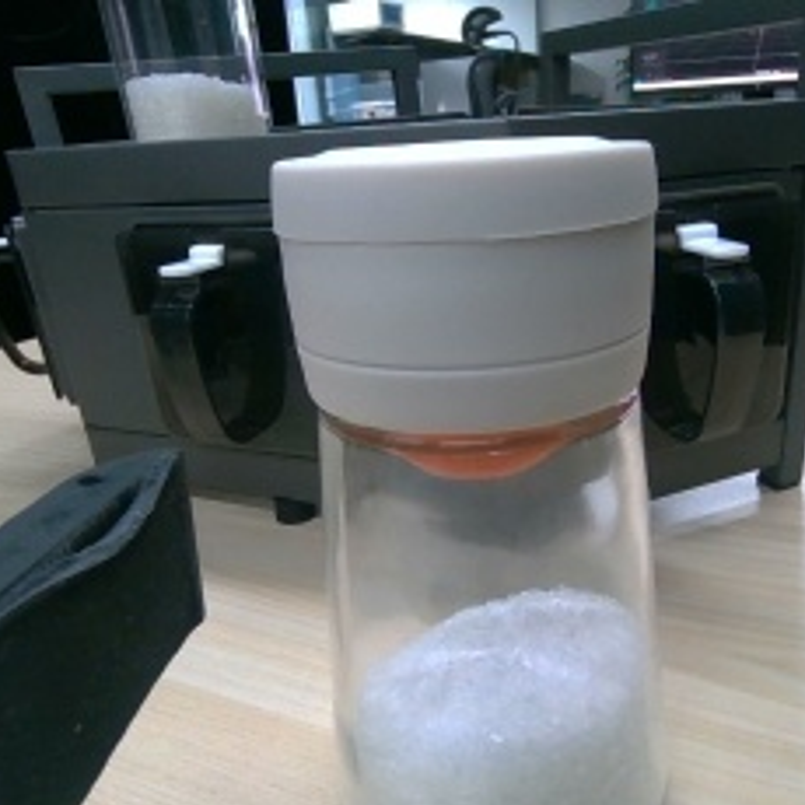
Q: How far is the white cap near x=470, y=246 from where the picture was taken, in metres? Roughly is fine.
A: Approximately 0.10 m
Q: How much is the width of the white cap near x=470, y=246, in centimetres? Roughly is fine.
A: Approximately 4 cm
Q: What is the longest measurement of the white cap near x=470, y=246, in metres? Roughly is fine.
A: Approximately 0.05 m
